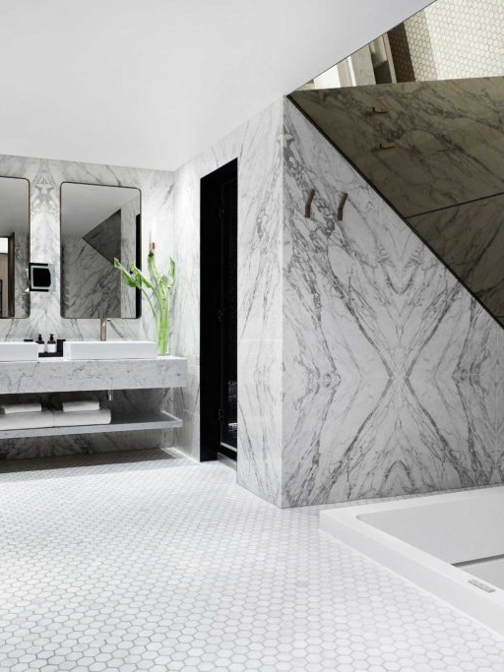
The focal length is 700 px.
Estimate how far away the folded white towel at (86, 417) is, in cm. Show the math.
Edges: (54, 420), (111, 416)
Real span ≈ 36.3 cm
Span in the image = sqrt((111 - 54)^2 + (420 - 416)^2) = 57 px
Distance from the camera = focal length * real span / span in the image = 700 * 36.3 / 57 = 445.8 cm
